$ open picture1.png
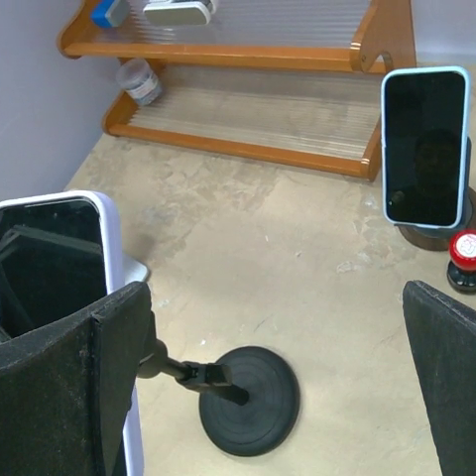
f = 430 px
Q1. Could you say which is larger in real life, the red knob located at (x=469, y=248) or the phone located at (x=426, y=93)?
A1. phone

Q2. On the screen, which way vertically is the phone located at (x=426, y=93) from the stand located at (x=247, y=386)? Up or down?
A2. up

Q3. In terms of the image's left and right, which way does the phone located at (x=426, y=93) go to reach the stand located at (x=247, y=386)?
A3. left

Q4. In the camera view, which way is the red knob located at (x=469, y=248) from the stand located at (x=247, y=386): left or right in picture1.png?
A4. right

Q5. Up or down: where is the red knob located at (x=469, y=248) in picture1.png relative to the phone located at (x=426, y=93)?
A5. down

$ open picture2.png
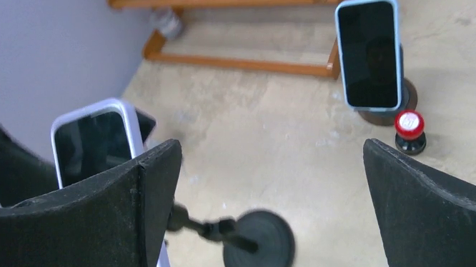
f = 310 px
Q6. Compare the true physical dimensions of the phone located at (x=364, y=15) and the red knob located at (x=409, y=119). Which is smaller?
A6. red knob

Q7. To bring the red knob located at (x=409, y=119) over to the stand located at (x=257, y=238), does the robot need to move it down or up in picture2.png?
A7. down

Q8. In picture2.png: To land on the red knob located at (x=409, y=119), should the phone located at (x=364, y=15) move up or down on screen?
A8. down

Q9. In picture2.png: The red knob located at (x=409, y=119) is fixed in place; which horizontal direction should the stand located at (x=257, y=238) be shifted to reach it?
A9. right

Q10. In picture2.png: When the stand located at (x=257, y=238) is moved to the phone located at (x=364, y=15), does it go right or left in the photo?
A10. right

